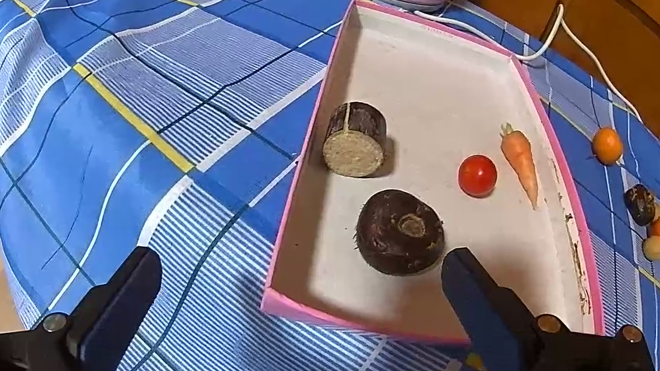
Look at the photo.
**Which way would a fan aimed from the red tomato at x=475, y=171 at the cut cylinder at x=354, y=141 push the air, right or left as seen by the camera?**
left

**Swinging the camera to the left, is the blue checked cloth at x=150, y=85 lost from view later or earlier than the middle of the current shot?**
later

